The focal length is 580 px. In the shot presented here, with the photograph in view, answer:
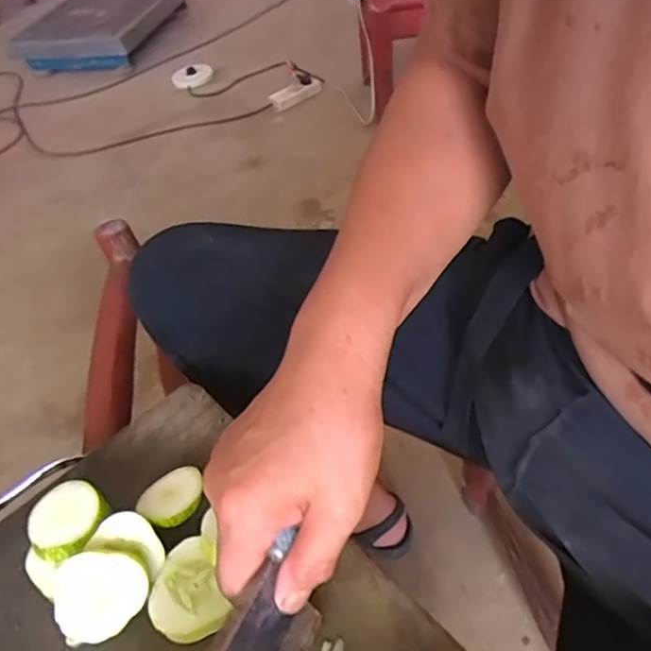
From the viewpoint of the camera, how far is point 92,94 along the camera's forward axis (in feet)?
5.923

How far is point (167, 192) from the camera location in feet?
4.824

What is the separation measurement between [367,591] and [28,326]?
3.208 ft

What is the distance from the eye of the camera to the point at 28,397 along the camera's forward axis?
110.3 cm

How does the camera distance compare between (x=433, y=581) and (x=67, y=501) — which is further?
(x=433, y=581)

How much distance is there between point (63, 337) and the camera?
3.720ft

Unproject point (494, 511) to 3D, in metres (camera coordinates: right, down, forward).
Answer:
(0.212, 0.232, 0.718)

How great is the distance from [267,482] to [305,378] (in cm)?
4.9

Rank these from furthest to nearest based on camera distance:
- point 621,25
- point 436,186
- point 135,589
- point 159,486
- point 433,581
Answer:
point 433,581
point 159,486
point 135,589
point 436,186
point 621,25

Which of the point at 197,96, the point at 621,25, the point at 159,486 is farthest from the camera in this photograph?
the point at 197,96

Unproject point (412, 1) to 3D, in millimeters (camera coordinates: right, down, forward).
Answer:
(194, -716, 1270)

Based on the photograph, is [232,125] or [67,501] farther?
[232,125]

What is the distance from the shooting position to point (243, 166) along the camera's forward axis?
1.456 meters

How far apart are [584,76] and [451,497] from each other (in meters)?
0.665

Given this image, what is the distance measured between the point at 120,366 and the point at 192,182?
1001 mm

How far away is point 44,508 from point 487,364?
297 millimetres

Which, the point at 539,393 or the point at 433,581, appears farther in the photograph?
the point at 433,581

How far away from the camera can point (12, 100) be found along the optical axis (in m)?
1.804

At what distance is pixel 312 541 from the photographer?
10.68 inches

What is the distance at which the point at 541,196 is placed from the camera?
257 mm

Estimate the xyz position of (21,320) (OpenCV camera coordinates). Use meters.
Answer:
(-0.562, -0.009, 1.130)

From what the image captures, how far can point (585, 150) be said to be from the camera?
0.224 metres

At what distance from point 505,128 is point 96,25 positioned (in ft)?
6.674
